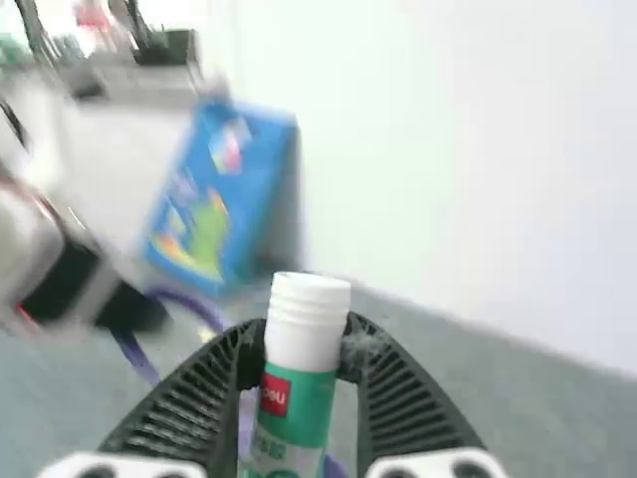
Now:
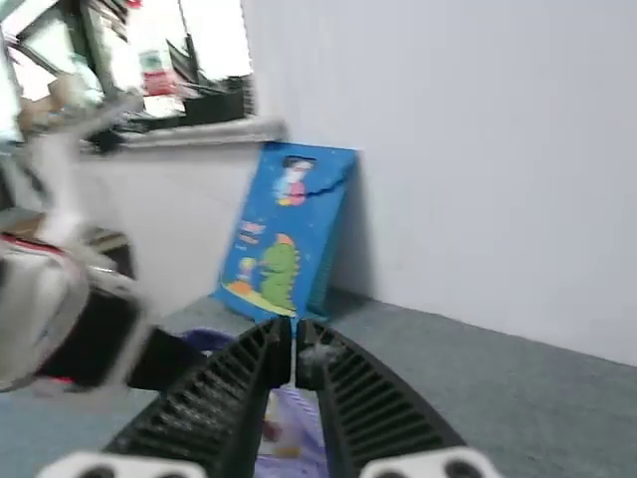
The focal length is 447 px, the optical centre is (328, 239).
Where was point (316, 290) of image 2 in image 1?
[243, 251]
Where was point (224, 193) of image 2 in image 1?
[155, 148]
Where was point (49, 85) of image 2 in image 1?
out of view
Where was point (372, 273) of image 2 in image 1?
[299, 240]
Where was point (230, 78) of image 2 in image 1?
[169, 29]
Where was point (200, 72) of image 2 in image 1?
[138, 15]
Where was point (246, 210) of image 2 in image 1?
[178, 168]
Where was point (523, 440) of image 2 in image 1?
hidden
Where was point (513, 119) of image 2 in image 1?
[436, 111]
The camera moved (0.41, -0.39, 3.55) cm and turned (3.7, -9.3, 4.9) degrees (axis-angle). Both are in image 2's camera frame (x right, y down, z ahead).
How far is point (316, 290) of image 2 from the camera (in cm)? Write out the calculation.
Same point in image 1: (243, 251)
Lens distortion: small
Corrected for the turn = (243, 251) rotated by (-3.7, 9.3, -4.9) degrees = (319, 284)
Disparity in y = 284 - 290 = -6 px, too small to triangulate
Estimated depth ≈ 59.7 cm
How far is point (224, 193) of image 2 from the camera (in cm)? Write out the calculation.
Same point in image 1: (155, 148)
Lens distortion: small
Corrected for the turn = (155, 148) rotated by (-3.7, 9.3, -4.9) degrees = (230, 193)
Disparity in x = 230 - 224 = 6 px, too small to triangulate
Estimated depth ≈ 84.0 cm
